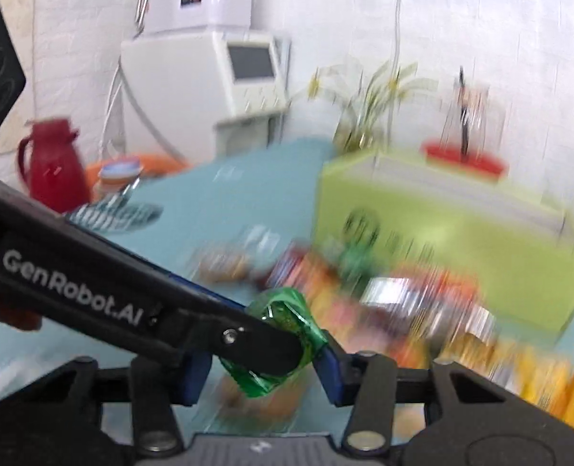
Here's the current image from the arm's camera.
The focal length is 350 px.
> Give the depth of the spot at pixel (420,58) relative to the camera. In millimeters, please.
The spot at pixel (420,58) sits about 703mm away.
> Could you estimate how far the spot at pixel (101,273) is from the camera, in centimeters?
6.2cm, roughly.
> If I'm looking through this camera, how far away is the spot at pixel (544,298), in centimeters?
Close to 25.5cm.
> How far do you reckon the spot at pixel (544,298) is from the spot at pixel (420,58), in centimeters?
The distance is about 64.3cm.
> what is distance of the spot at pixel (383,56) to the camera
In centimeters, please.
Maybe 75.2cm.
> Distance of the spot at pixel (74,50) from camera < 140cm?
Yes.
